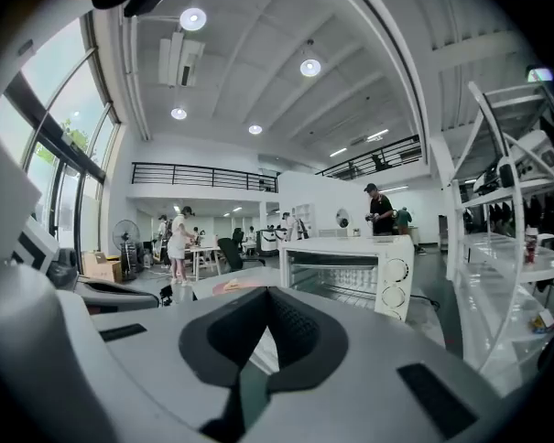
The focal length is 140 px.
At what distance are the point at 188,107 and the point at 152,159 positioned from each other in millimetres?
2279

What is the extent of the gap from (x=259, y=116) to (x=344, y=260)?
6.241 meters

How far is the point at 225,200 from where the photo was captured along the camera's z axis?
16.602 feet

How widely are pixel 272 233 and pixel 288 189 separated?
1.899 m

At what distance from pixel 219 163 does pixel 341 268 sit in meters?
5.779

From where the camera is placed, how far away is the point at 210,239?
2.477 meters

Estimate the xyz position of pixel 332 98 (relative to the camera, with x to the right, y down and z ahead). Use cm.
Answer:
(204.3, -435.6, 373.4)

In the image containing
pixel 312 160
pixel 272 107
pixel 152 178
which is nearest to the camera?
pixel 152 178

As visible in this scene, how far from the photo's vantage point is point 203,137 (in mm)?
4508

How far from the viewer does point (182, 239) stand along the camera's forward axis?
2243 millimetres

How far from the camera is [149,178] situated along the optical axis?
3.595m

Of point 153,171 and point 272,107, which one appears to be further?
point 272,107

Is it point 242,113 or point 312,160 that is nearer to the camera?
point 242,113

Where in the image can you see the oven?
[349, 271]

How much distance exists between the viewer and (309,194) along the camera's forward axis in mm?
4698

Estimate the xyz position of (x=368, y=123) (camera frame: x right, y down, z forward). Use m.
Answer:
(3.846, -4.041, 4.403)

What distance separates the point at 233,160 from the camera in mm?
5292

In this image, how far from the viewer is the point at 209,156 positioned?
479.0 cm
